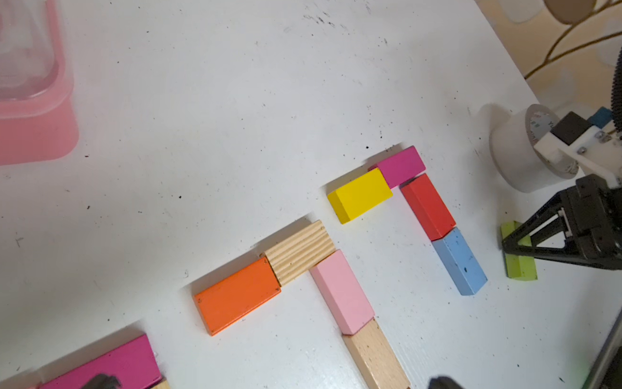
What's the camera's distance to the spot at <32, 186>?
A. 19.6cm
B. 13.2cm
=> A. 19.6cm
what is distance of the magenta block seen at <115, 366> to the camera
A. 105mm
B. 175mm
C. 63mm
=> B. 175mm
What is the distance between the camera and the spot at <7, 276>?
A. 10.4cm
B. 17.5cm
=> B. 17.5cm
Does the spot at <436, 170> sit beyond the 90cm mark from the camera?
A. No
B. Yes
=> A. No
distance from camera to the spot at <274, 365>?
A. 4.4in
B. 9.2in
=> B. 9.2in
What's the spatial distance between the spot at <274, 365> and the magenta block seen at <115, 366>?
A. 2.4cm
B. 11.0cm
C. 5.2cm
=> B. 11.0cm
